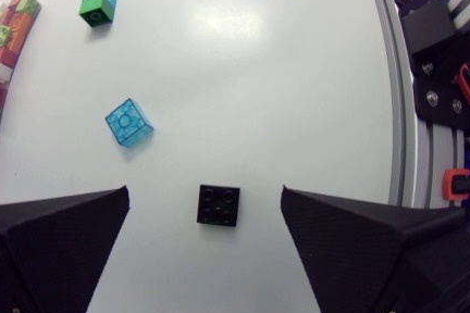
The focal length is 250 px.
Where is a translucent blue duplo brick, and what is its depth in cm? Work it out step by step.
Pixel: (131, 127)
Edges: (113, 134), (143, 113)
Span in the image = sqrt((143 - 113)**2 + (134 - 113)**2) = 37 px
Physical span ~ 3.3 cm
Distance = focal length * physical span / span in the image = 250 * 3.3 / 37 = 22.3 cm
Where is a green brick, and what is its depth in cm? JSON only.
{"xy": [97, 11], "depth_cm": 24.1}
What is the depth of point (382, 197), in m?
0.18
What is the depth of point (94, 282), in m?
0.07
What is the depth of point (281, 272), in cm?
18.4
